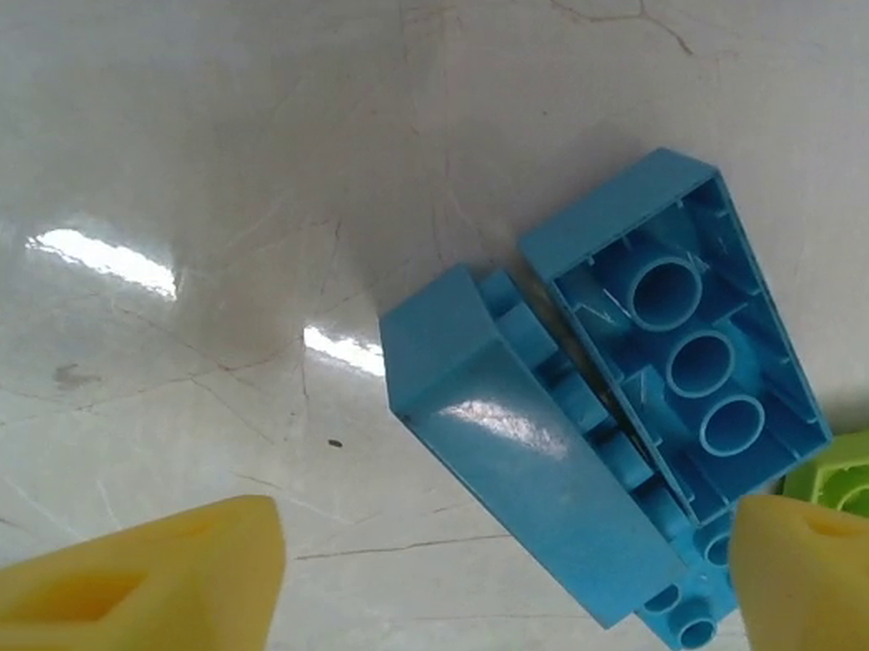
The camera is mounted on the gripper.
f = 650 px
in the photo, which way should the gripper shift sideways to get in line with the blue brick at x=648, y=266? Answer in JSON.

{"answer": "right"}

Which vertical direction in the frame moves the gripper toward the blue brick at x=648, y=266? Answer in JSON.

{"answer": "up"}

